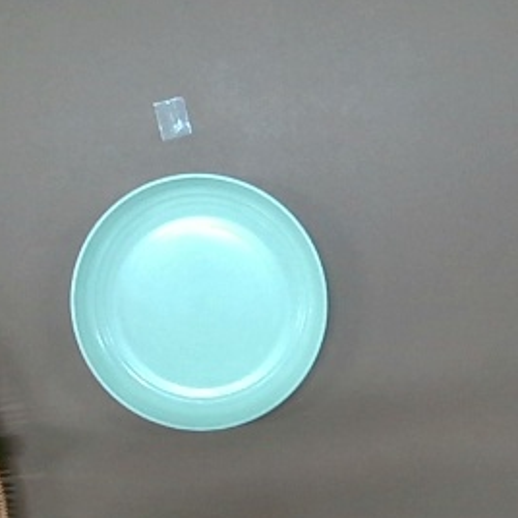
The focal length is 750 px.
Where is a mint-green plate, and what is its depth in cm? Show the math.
Location: (200, 285)
Opposite edges: (200, 174), (200, 430)
Apparent size = 430 - 174 = 256 px
Actual size: about 19.7 cm
Distance = focal length * actual size / apparent size = 750 * 19.7 / 256 = 57.7 cm
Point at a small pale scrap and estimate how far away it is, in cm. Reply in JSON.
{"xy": [171, 111], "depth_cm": 57.9}
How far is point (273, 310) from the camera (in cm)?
59.1
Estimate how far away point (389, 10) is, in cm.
56.4
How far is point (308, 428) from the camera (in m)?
0.609
